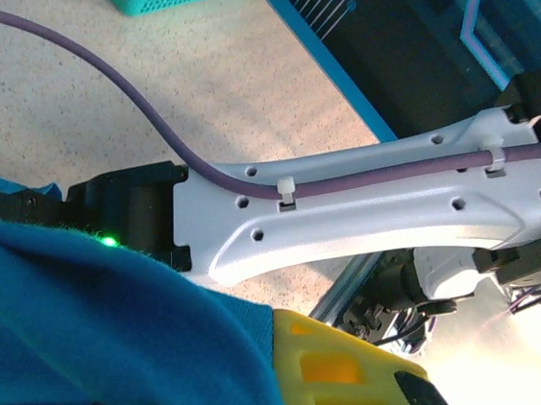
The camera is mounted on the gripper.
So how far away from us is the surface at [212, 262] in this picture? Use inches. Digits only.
7.3
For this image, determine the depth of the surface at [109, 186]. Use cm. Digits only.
20.8
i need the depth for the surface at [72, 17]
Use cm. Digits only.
48.7
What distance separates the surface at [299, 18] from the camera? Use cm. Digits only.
76.6
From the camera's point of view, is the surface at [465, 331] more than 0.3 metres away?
Yes.
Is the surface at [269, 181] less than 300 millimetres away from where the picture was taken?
Yes.
